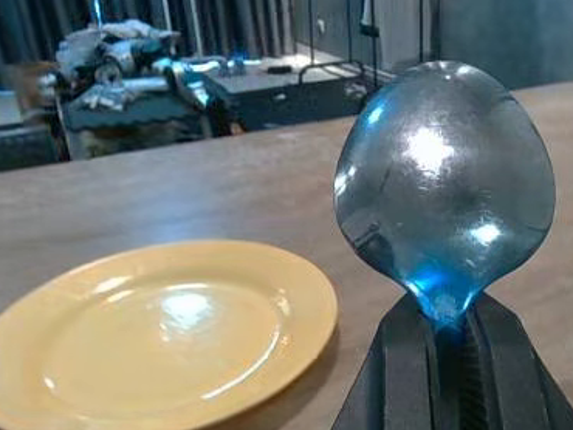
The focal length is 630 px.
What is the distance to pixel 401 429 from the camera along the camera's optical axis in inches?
2.78

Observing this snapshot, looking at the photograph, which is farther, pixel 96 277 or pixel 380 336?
pixel 96 277

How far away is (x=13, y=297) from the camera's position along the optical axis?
0.478 metres

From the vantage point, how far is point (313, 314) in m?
0.398

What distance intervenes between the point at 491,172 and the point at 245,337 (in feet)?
0.969

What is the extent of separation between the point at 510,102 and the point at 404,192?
0.108ft

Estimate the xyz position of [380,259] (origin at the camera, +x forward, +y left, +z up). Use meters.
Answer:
(0.110, -0.017, -0.008)

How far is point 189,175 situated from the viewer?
2.297ft

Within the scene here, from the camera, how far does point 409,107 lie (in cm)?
11.8

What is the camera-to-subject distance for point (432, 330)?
9.2 cm

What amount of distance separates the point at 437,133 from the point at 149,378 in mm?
288

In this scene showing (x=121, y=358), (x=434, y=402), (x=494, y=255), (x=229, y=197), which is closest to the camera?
(x=434, y=402)

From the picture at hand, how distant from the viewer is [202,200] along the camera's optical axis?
0.627 metres

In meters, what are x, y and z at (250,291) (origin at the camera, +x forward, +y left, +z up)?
(0.437, 0.024, -0.053)

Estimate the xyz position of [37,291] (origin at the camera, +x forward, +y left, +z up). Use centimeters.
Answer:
(44.2, 16.5, -5.2)

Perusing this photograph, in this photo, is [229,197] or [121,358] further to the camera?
[229,197]

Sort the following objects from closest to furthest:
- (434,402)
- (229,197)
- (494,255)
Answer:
(434,402) < (494,255) < (229,197)

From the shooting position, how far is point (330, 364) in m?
0.359

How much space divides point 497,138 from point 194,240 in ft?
1.459

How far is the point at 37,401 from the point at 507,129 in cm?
30.4

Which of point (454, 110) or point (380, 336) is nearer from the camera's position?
point (380, 336)

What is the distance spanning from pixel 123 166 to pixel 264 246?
32.8 centimetres

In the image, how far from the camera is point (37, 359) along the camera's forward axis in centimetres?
37.6
